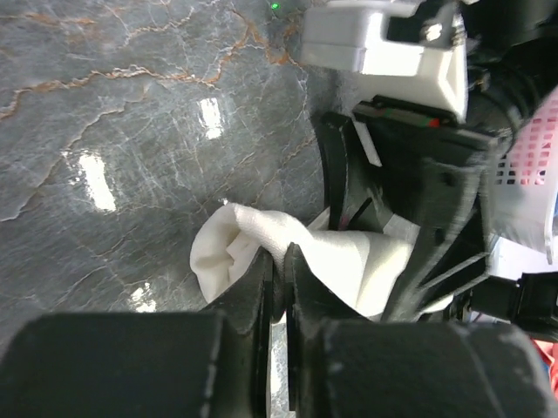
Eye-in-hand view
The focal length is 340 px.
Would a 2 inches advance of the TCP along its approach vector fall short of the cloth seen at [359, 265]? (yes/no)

no

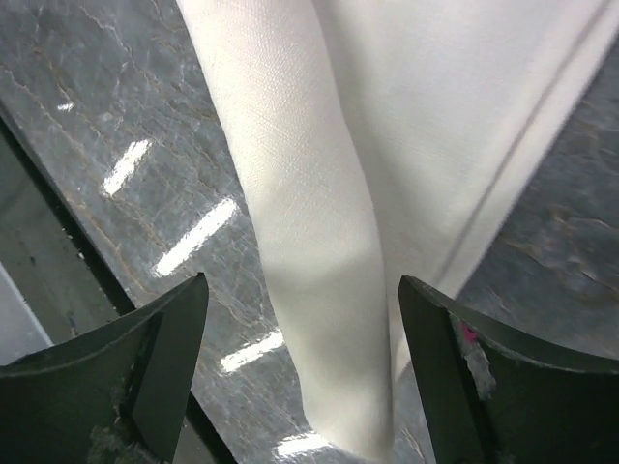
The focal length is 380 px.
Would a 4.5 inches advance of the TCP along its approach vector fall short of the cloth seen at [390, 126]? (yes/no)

no

